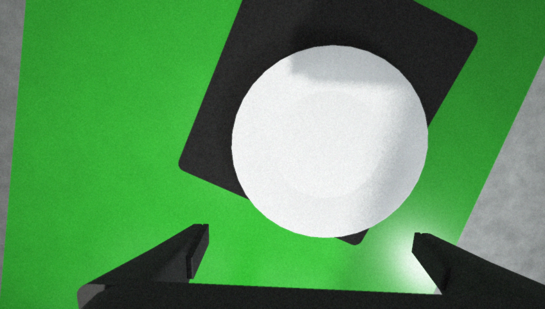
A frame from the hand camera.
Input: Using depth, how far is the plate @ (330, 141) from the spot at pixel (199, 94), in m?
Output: 0.191 meters
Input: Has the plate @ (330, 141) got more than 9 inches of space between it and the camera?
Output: Yes
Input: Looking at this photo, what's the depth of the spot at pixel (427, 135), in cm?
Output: 39.4 centimeters
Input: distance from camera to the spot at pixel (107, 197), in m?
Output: 0.444 meters
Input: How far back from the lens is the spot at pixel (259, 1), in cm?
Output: 37.9 centimeters
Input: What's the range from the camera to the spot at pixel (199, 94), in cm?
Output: 40.7 centimeters
